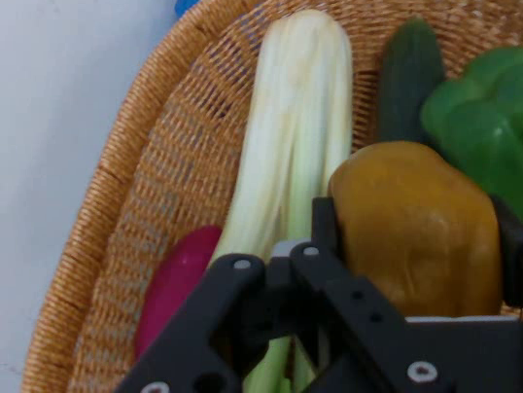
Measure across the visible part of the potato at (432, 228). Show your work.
Real span ≈ 4.4 cm
Edge pixels: (342, 233), (498, 225)
Span in the image = sqrt((498 - 342)^2 + (233 - 225)^2) = 156 px
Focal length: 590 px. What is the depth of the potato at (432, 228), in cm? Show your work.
Depth = focal length * real span / span in the image = 590 * 4.4 / 156 = 16.6 cm
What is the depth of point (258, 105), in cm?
32.3
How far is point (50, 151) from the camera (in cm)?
43.8
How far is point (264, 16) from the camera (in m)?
0.354
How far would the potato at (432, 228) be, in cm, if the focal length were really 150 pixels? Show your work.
Depth = focal length * real span / span in the image = 150 * 4.4 / 156 = 4.2 cm
